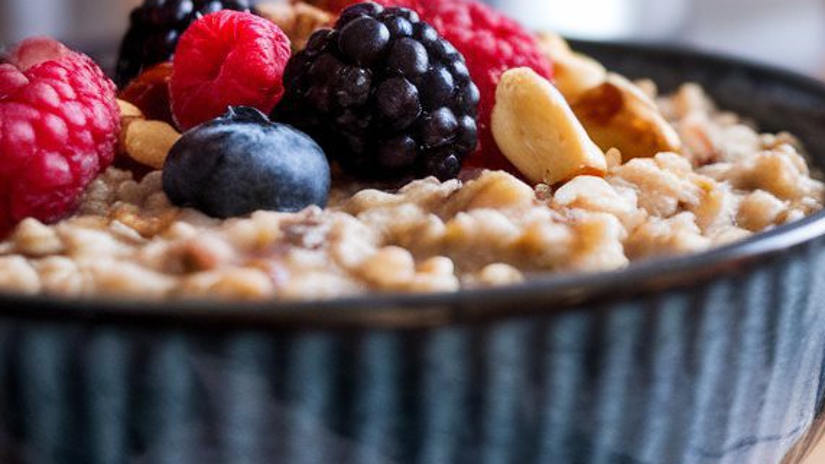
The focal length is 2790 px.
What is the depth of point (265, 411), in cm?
27.6
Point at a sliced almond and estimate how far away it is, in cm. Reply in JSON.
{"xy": [541, 130], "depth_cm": 32.7}
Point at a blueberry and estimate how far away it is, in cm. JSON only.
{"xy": [244, 165], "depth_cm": 30.5}
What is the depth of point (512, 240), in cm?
29.7
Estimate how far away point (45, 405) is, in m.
0.279
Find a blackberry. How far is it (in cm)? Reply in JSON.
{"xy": [383, 96], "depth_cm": 31.6}
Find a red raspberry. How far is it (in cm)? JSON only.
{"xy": [484, 52], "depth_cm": 35.2}
